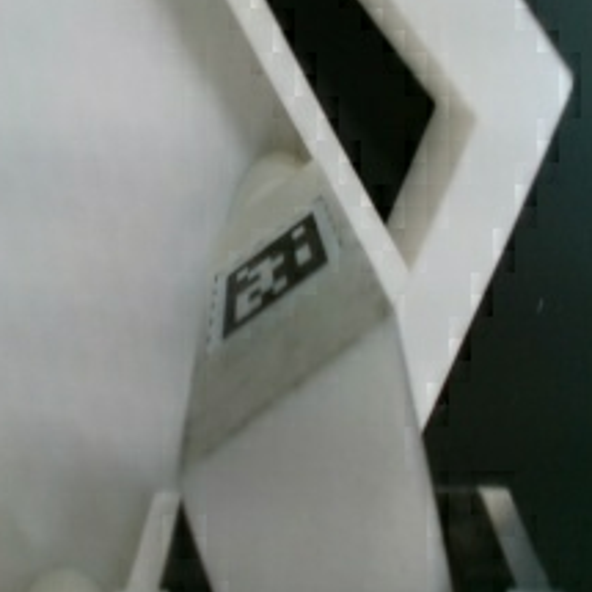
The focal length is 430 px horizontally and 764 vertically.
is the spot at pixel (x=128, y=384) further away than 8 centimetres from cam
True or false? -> True.
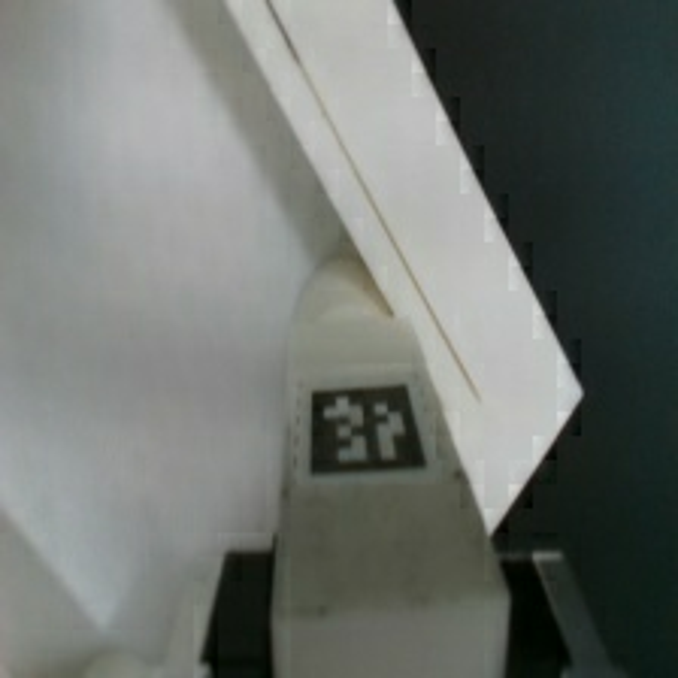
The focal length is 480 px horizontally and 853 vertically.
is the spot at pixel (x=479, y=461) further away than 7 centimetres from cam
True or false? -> True.
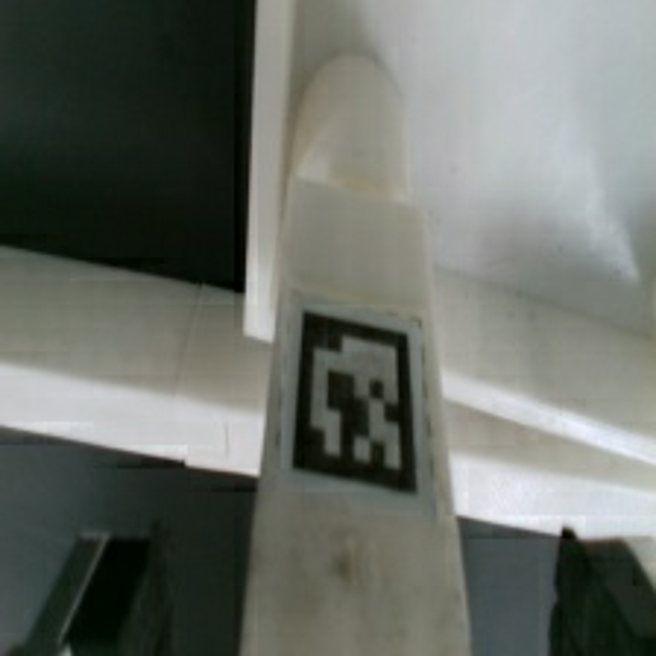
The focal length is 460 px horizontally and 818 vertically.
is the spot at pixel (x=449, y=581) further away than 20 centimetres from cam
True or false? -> False.
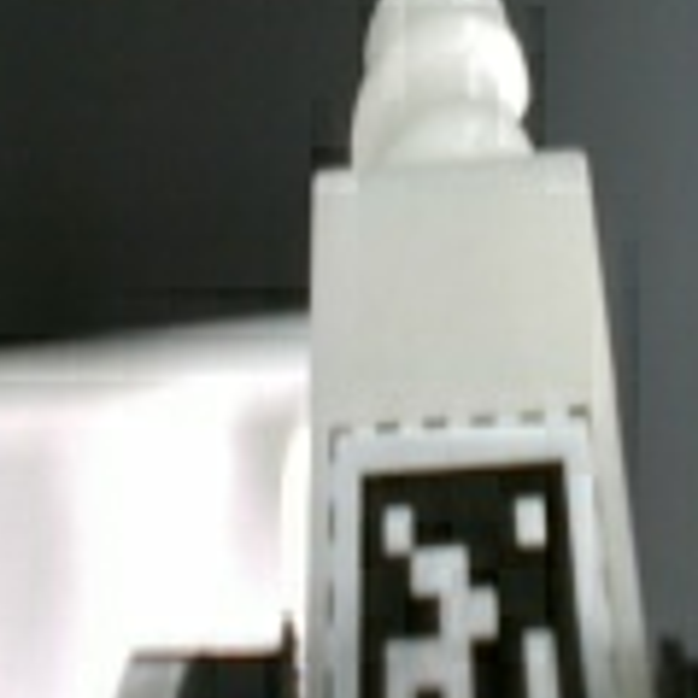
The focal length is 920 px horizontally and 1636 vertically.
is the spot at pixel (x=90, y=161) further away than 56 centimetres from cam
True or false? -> False.
